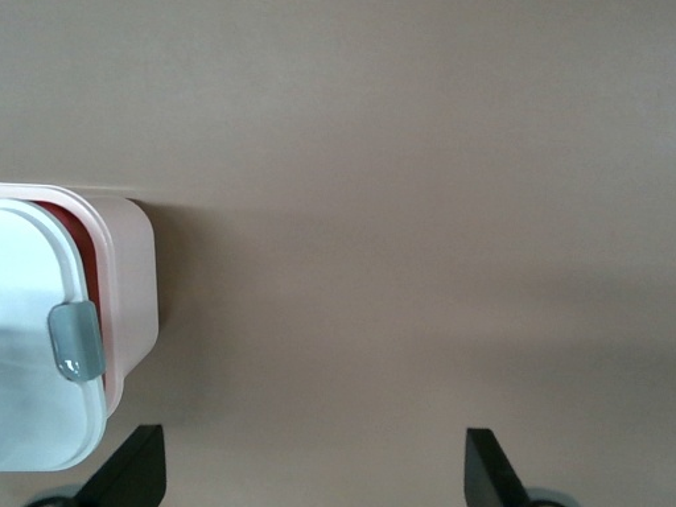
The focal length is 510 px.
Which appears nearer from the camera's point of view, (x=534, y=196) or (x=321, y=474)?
(x=534, y=196)

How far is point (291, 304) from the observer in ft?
1.927

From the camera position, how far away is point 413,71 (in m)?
0.523

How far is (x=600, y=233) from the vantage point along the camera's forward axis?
52.9 cm

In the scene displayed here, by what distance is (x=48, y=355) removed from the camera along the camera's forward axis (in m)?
0.419

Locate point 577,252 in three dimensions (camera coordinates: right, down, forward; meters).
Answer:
(0.256, -0.001, 0.536)

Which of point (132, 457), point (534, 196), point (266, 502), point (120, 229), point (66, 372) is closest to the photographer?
point (132, 457)

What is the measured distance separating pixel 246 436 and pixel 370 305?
0.748 ft

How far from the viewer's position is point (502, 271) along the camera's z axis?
55.0 cm

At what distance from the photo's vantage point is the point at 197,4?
53.9 centimetres

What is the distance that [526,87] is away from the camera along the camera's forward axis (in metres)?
0.513

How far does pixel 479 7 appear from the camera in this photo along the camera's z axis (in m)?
0.504

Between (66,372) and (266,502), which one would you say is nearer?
(66,372)

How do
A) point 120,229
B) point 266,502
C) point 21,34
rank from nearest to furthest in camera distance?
point 120,229 → point 21,34 → point 266,502

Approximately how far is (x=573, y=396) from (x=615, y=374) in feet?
0.171

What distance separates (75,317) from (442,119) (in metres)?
0.388

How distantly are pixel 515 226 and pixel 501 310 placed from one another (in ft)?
0.311

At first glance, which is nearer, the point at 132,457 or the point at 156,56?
the point at 132,457

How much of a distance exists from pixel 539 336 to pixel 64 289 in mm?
468

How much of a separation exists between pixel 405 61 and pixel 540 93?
0.141m

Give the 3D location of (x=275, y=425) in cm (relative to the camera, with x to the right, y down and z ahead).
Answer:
(-7.6, 20.9, 61.9)

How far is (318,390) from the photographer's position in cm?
60.3

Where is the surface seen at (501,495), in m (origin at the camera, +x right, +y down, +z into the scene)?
(0.038, 0.056, 0.116)
